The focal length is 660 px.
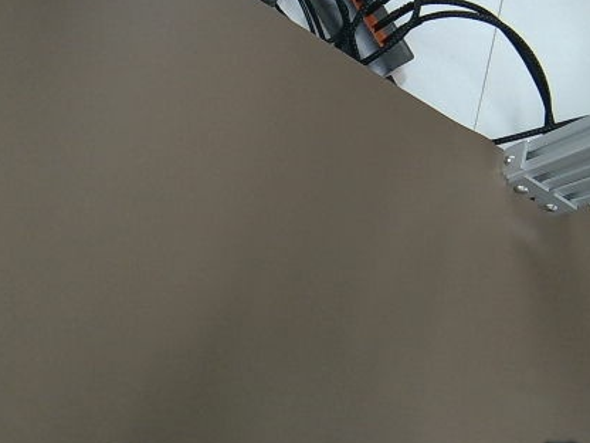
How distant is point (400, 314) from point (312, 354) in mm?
76

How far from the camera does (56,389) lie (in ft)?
1.095

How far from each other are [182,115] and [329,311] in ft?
0.509

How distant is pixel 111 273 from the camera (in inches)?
14.34

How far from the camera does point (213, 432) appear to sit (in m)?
0.364

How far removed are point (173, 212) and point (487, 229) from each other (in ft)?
0.828

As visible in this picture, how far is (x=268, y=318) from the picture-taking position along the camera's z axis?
1.314ft

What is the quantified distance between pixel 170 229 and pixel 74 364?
0.093m

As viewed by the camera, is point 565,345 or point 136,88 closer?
point 136,88

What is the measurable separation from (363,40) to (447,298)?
0.232 meters

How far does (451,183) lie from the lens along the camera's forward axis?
1.673ft

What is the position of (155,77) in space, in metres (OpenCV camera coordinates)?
(-0.087, -0.090, 0.410)

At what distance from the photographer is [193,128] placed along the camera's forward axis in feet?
1.355

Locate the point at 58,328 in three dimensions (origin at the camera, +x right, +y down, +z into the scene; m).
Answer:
(-0.123, 0.056, 0.343)

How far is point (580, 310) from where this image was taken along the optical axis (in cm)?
53.2

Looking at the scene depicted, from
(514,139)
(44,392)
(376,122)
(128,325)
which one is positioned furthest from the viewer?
(514,139)

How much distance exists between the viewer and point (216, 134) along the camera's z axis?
0.420 m

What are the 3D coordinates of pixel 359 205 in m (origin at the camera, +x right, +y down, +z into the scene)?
(0.045, -0.011, 0.460)

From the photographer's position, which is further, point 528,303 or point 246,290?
point 528,303

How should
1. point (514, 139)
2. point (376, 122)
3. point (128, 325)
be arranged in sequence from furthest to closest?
1. point (514, 139)
2. point (376, 122)
3. point (128, 325)

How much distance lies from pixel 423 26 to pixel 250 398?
429mm

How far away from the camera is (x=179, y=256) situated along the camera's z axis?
0.385m

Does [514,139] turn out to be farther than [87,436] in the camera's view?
Yes
